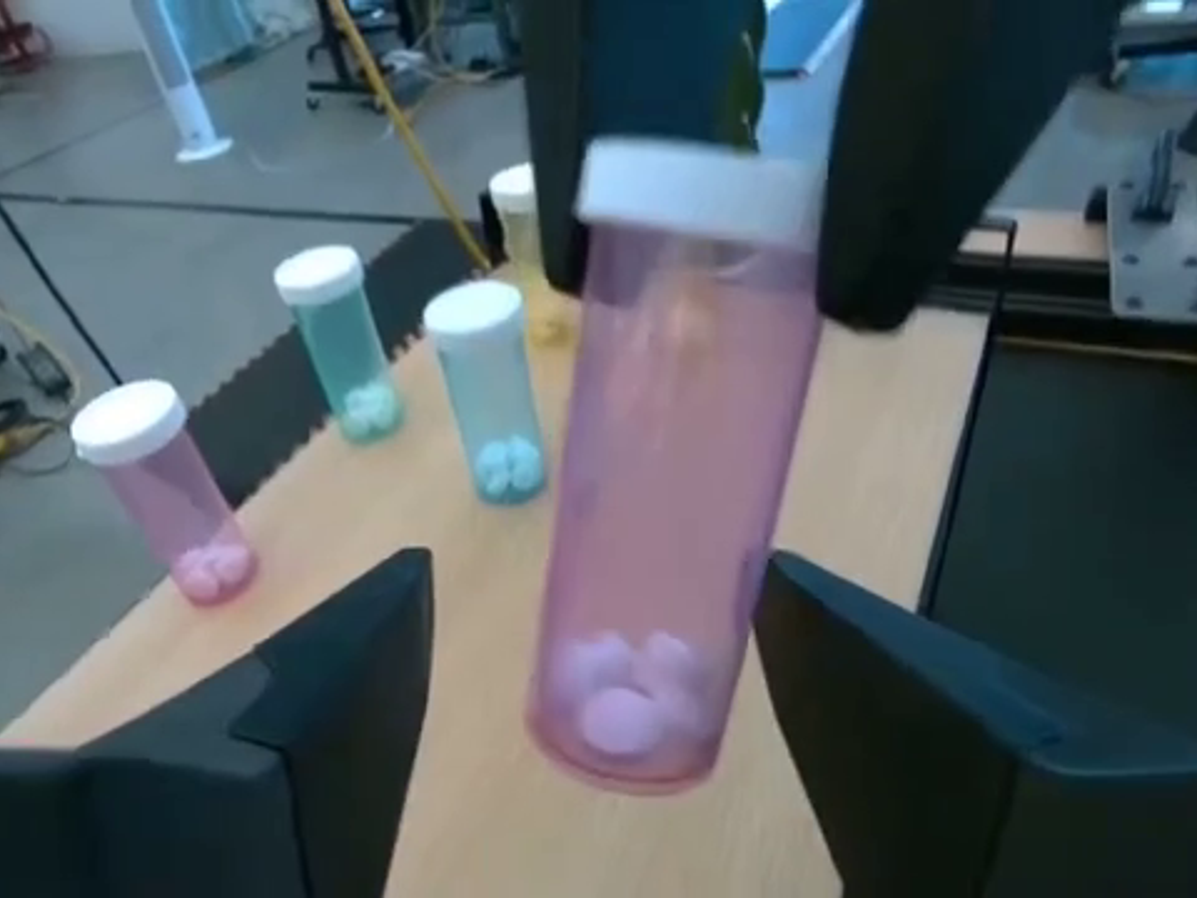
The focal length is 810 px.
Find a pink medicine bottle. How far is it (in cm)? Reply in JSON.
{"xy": [699, 315], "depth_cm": 7.1}
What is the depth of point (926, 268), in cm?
6.5
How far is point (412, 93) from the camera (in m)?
4.250
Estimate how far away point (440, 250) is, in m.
2.772
